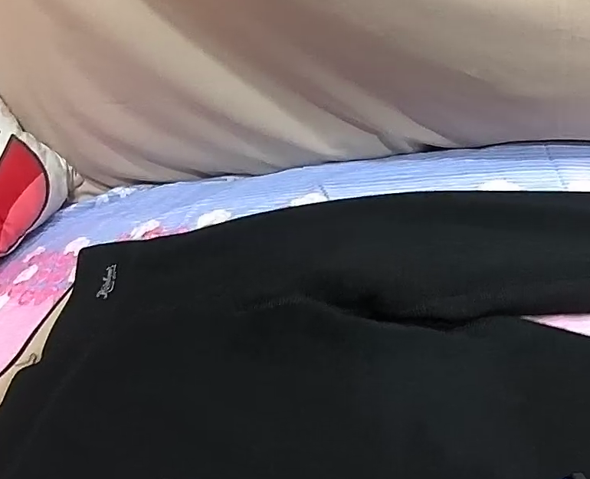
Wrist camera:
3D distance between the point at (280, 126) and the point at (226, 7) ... 150 mm.
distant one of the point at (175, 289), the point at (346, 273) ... The point at (175, 289).
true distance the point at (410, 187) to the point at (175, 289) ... 242 mm.
